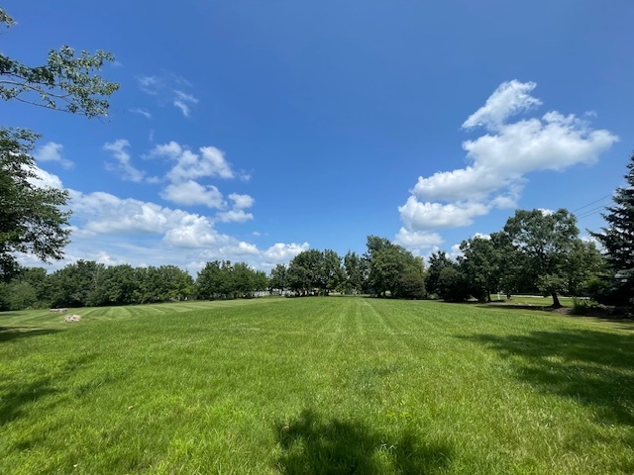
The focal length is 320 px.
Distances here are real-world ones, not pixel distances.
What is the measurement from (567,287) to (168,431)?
44468 mm

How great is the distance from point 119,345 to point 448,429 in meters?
10.1

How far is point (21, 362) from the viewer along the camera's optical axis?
8203 millimetres

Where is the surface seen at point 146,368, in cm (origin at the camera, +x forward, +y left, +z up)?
(717, 383, -294)

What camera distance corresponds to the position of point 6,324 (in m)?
28.2

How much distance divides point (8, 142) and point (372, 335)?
63.1 feet

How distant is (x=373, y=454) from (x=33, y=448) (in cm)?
394

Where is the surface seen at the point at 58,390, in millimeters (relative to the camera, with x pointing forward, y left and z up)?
(5820, 4698, -2787)

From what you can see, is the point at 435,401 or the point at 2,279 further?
the point at 2,279

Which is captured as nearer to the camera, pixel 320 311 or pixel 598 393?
pixel 598 393

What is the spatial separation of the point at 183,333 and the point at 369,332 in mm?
7864

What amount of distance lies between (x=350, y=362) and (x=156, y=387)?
439 centimetres

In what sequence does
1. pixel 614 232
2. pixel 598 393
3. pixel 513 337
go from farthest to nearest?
pixel 614 232, pixel 513 337, pixel 598 393

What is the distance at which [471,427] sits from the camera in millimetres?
4180

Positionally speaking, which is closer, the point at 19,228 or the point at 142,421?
the point at 142,421

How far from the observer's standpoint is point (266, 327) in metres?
15.7

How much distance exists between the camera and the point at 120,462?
343 cm

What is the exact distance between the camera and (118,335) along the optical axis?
1252cm

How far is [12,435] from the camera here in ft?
13.1

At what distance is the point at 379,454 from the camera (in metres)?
3.51

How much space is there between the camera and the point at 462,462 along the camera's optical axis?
3.37 meters

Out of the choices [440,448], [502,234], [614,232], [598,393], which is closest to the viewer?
[440,448]

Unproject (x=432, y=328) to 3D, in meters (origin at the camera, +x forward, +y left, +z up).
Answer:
(15.88, -5.73, -4.50)
